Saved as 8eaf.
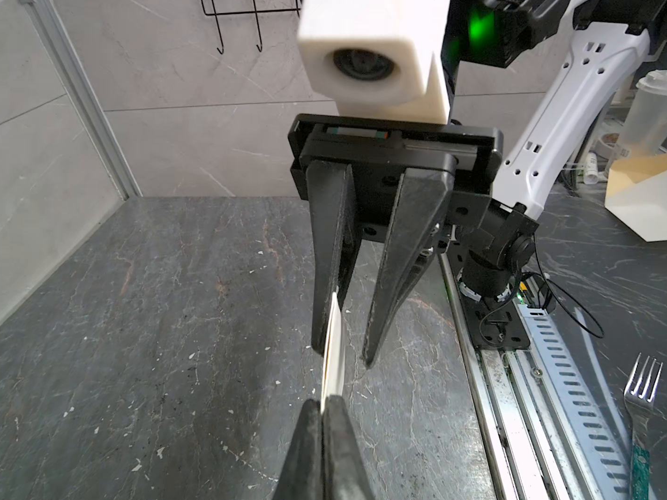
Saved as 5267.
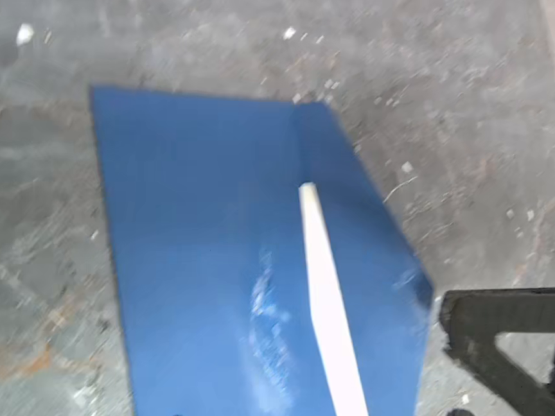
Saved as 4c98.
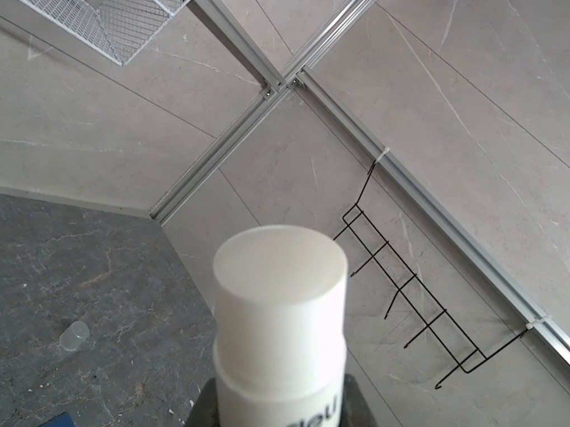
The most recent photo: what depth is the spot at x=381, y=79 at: 80.1 cm
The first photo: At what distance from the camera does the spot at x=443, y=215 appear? 13.6 cm
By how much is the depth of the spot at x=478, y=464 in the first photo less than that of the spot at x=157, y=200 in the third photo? 56.8 cm
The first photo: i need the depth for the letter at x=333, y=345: 12.3 cm
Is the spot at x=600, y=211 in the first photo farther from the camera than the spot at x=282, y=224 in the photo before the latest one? yep
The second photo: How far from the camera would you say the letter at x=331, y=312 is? 23.8 cm
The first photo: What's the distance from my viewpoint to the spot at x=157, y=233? 64.5 cm
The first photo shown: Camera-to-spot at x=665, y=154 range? 62.3 cm
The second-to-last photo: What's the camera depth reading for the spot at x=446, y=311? 13.5 cm
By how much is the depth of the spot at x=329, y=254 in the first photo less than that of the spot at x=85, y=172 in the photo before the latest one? 4.3 cm
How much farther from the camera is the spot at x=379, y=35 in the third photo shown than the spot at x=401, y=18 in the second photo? 47.7 cm
